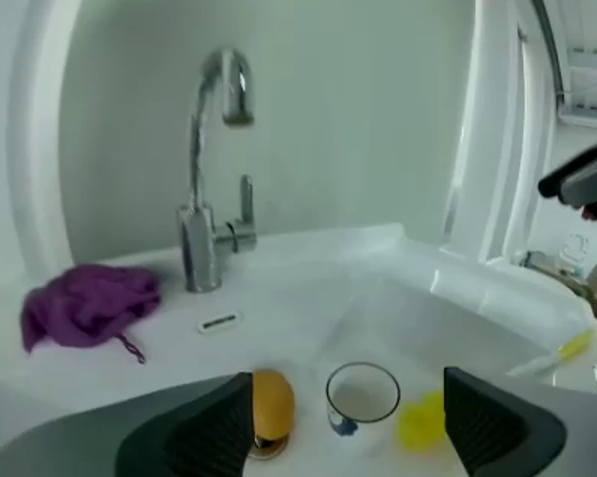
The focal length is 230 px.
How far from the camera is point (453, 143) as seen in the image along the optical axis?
881mm

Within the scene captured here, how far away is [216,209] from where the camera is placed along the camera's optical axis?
486 mm

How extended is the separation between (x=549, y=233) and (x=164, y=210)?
13.447 feet

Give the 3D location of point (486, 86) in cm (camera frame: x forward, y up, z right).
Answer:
(86.5, 87.8, 96.0)

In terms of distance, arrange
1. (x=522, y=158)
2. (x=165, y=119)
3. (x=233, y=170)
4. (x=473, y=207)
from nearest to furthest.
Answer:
(x=165, y=119) → (x=233, y=170) → (x=473, y=207) → (x=522, y=158)

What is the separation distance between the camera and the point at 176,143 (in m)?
0.417

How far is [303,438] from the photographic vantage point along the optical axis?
0.717 feet

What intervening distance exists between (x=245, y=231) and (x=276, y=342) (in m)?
0.171

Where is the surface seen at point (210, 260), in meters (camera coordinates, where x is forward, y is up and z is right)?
(0.300, -0.027, -0.117)

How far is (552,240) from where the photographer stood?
6.610 feet

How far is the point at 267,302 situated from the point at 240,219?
0.125 meters

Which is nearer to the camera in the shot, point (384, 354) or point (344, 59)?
point (384, 354)

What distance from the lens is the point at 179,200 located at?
44.5cm

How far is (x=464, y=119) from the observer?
886 millimetres

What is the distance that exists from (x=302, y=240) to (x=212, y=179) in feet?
0.742

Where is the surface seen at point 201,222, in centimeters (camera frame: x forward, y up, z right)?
(28.0, 2.1, -12.0)

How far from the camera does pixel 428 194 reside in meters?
0.867

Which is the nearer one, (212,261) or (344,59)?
(212,261)

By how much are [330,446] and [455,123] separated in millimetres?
1234

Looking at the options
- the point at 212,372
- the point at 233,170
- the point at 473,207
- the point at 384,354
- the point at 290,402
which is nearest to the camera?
the point at 290,402

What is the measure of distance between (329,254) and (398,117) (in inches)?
21.62

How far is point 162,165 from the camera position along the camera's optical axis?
0.416 meters

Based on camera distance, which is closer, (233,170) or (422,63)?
(233,170)
